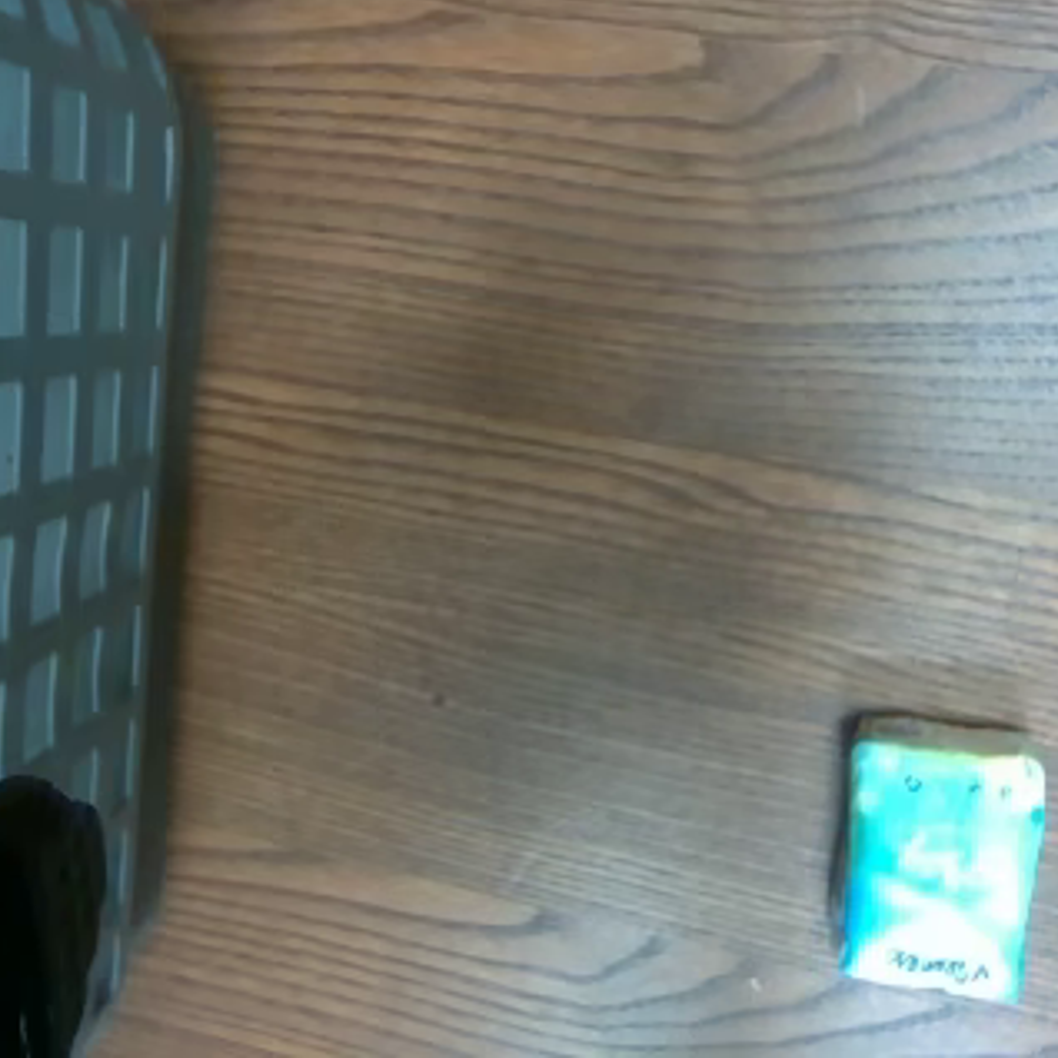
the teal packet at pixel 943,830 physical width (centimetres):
5
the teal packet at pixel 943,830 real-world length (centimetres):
8
